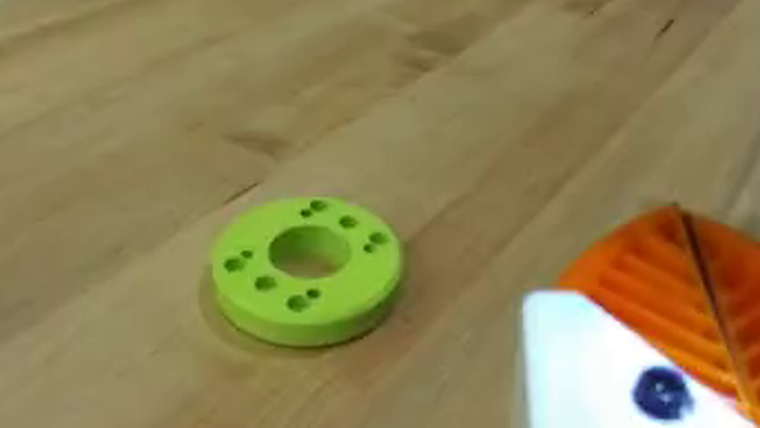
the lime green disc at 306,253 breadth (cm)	9
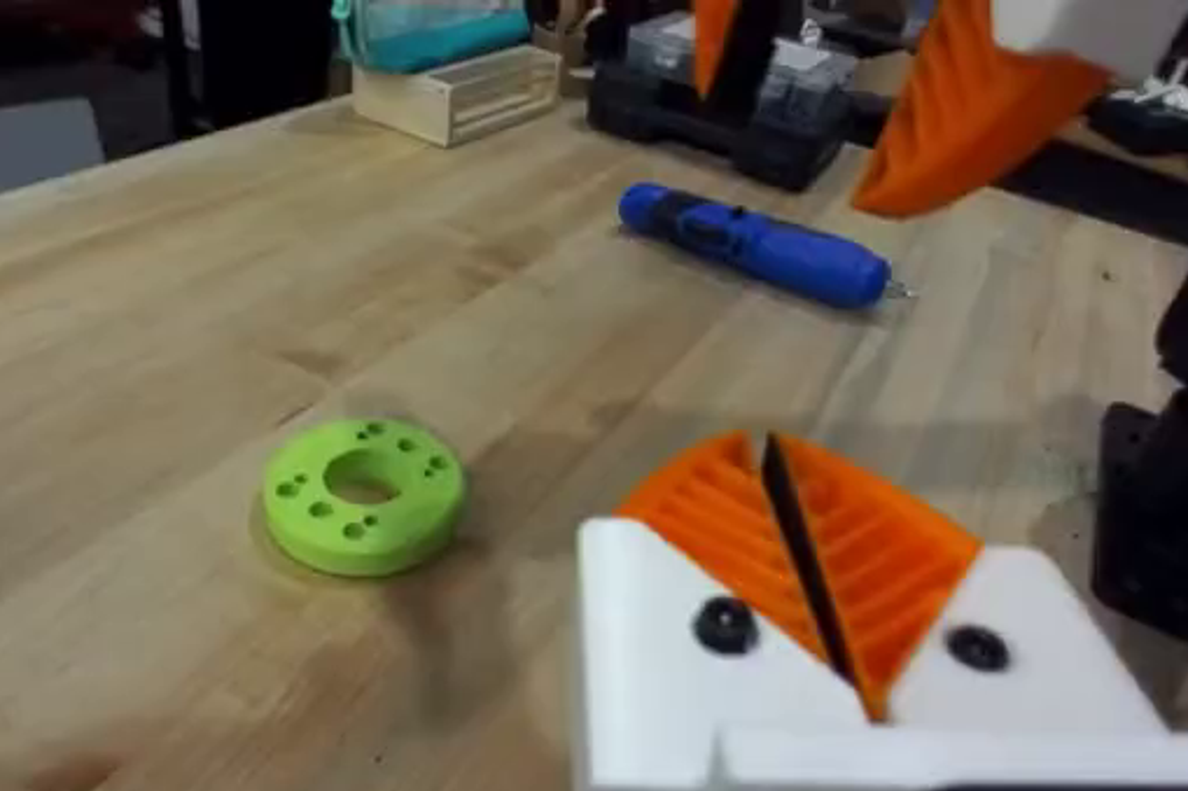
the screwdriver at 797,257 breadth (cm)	4
